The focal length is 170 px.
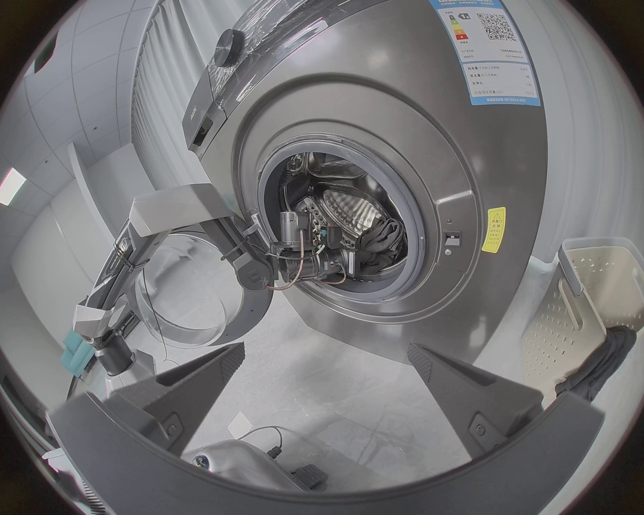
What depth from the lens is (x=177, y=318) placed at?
15.87 inches

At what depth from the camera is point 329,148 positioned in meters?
0.187

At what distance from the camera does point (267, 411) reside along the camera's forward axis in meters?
0.472

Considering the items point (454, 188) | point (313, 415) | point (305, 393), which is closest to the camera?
point (454, 188)

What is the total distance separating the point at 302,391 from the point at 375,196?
68.6 cm

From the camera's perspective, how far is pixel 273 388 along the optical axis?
54.3 centimetres

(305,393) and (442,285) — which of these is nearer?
(442,285)

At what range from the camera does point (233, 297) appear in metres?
0.429

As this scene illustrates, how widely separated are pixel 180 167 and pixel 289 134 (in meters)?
2.135

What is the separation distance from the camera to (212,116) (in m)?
0.225

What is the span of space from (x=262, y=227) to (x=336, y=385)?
534 millimetres

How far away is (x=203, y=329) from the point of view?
1.477ft

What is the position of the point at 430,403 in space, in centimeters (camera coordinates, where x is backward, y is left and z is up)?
(-34.0, -29.8, -40.5)

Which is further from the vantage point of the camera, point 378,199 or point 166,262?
point 378,199

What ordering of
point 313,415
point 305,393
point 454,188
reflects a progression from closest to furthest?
point 454,188 → point 313,415 → point 305,393

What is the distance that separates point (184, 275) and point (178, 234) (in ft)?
0.351

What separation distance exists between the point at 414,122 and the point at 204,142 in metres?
0.400

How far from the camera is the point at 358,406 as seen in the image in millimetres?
414

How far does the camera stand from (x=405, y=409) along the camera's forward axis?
0.359 meters

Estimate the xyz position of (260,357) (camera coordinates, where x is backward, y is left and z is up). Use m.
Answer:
(-0.676, 0.273, -0.444)

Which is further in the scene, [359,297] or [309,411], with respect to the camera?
[309,411]

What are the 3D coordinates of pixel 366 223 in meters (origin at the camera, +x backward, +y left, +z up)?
(-0.558, -0.142, 0.110)

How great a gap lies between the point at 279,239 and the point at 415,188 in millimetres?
307
